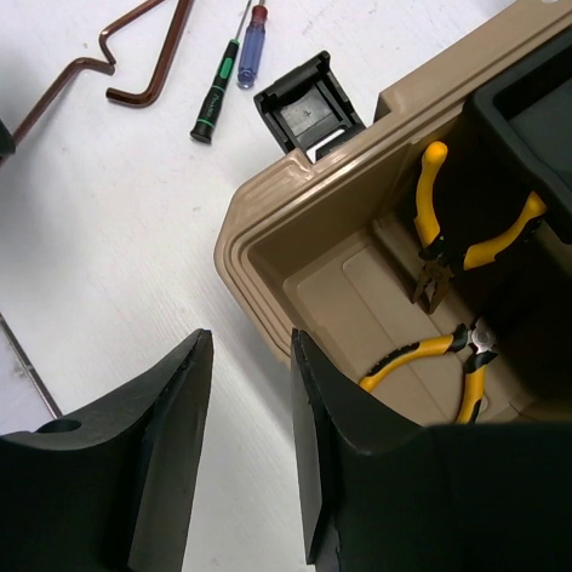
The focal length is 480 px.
With the black latch at (307,108) as the reference, is the green-black screwdriver at (213,97) to its left or right in the image?
Left.

Relative to where the tan toolbox at (282,222) is, is the green-black screwdriver at (213,97) closer to the lens or farther from it?
Farther.

How should the gripper move laterally to back off from the tan toolbox at (282,222): to the right or to the left?
Left.

Hey, how would you shift the blue-handled screwdriver at (256,41) so it ends up where the green-black screwdriver at (213,97) is? Use the camera's left/right, up/down and forward/back. No need to be exact.
4 cm to the left; 5 cm down; 0 cm back.

Vertically in the image, from the tan toolbox at (282,222) to the blue-handled screwdriver at (256,41): up or down?
Up.

To get the tan toolbox at (282,222) to the black latch at (307,108), which way does it have to go in the frame: down or up?
Up.

